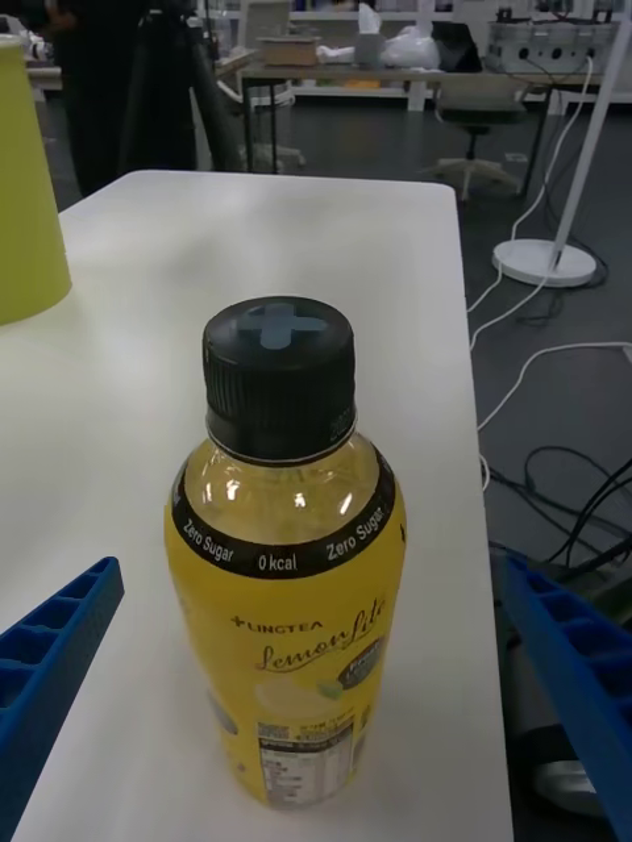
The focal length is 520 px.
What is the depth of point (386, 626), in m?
0.140
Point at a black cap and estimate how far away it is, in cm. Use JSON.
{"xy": [279, 370], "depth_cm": 9.1}
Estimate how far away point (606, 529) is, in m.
1.235
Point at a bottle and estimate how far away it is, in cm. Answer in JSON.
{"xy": [282, 592], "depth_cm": 10.9}
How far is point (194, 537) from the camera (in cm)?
11.3
